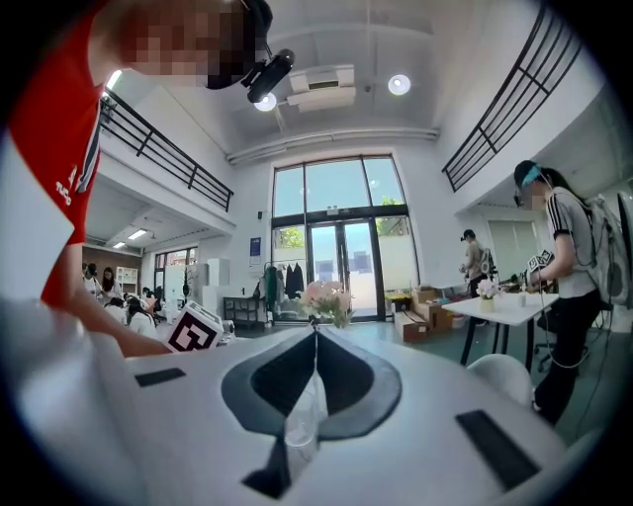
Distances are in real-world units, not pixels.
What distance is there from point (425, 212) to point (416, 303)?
2.13 metres

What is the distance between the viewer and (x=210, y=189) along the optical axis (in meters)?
3.16

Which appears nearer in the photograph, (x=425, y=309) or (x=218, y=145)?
(x=425, y=309)

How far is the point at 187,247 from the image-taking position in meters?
4.05

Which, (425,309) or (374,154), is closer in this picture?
(425,309)

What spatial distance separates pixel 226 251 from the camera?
361.1cm

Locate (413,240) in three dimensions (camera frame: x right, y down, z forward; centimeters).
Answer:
(231.7, -31.0, 325.3)

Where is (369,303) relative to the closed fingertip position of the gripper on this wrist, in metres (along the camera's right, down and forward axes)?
(1.165, 1.089, 3.077)

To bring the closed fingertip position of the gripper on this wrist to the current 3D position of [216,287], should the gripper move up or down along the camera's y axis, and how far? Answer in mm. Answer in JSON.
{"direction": "down", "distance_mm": 697}

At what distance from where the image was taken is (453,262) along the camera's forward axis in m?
2.79

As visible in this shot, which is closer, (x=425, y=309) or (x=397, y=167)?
(x=425, y=309)

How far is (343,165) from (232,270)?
414.2cm

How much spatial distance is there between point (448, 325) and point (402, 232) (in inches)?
89.34

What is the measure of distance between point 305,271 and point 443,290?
297.4 centimetres

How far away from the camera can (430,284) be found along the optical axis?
2.83 metres

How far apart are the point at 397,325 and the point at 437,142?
16.554 ft

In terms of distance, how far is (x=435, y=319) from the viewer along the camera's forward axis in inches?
80.68

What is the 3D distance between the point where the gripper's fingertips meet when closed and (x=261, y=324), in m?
3.57

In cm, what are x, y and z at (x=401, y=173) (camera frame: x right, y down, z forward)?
(217.7, -210.3, 335.9)

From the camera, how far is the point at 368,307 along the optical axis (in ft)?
10.41

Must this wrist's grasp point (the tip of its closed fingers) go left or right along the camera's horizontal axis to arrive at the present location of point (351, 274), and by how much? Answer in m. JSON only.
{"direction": "right", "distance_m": 0.771}

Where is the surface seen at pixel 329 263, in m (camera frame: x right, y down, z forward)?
(0.274, 0.232, 3.448)

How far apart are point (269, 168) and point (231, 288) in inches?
134.72

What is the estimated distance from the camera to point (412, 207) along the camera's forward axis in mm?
3143

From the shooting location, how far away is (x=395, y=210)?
3368 millimetres
